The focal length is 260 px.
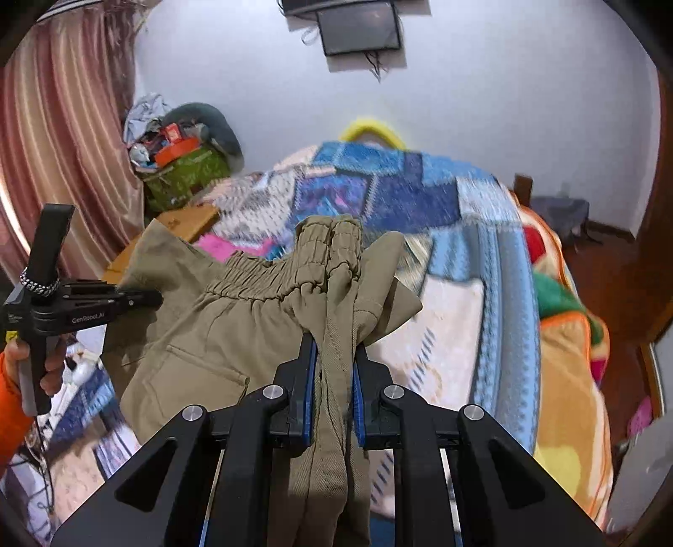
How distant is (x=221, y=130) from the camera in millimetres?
1365

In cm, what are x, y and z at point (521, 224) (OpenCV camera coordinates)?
(34.1, -9.7, 36.1)

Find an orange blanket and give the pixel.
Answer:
[564, 379]

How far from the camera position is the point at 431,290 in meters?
0.336

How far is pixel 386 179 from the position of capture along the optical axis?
0.602m

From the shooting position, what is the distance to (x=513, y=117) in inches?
36.90

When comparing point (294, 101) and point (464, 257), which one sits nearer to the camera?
point (464, 257)

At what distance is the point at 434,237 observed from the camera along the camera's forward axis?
0.407m

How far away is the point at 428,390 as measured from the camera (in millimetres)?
246

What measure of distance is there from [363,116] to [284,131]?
49.1 centimetres

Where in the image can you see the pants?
(236, 337)

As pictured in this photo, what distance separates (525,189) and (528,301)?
2.150 feet

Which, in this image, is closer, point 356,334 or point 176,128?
point 356,334

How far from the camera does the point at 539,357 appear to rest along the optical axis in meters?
0.221

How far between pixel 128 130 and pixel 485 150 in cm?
238.8

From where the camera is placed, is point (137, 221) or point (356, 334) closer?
point (356, 334)

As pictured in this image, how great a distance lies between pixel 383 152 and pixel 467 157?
907mm

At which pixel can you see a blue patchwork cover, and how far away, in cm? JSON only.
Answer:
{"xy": [421, 198], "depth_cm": 51.7}

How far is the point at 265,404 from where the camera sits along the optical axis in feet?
0.233

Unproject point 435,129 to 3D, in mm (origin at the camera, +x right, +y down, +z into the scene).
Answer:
(585, -817, 1171)
